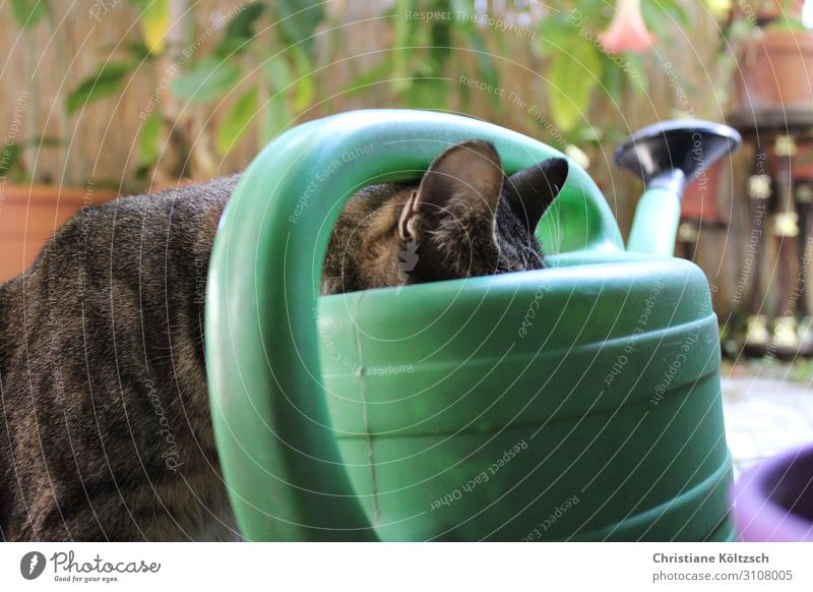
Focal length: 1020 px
The watering can spout is at a depth of 30 inches.
Of the pair the watering can handle at pixel (288, 293) and the surface at (601, 41), the one farther out is the surface at (601, 41).
The Euclidean distance from the green watering can at pixel (466, 358) to the watering can spout at pixel (669, 174) measures 13 inches.
The range from the camera to the green watering can is 21 inches.
